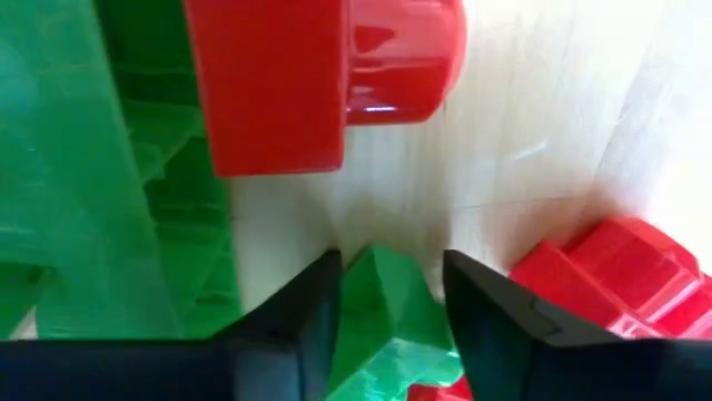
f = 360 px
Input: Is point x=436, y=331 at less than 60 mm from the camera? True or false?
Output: false
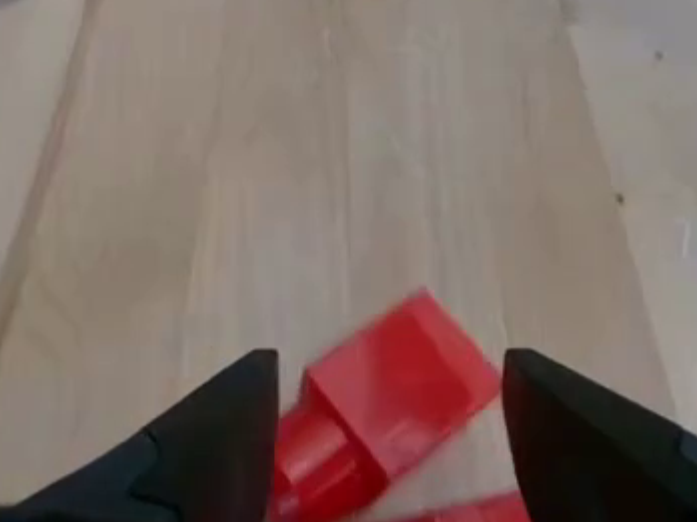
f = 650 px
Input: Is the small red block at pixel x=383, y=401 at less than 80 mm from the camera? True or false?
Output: false
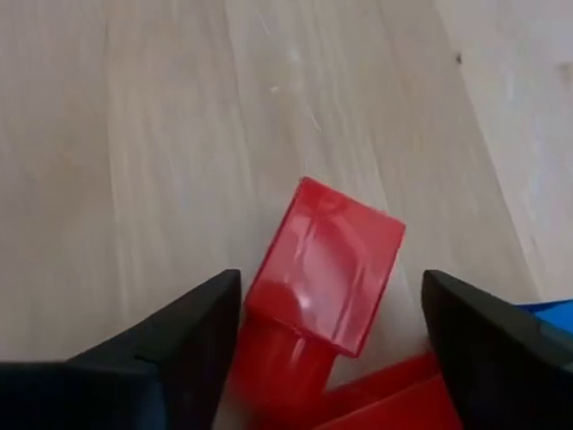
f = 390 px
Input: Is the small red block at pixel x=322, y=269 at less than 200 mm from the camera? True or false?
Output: true
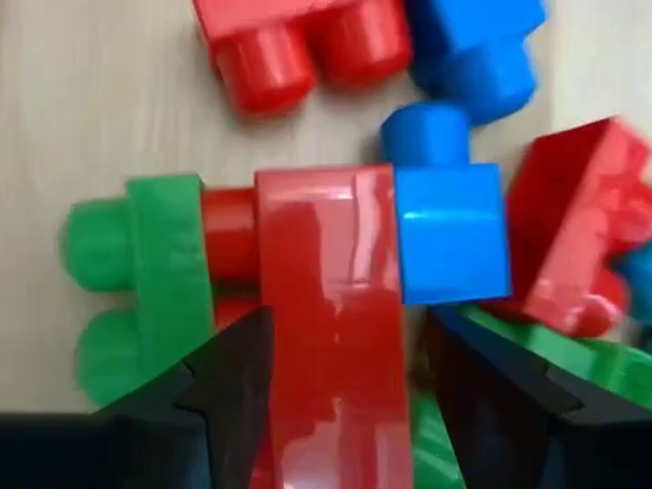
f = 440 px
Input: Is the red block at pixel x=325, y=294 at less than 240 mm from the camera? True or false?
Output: true
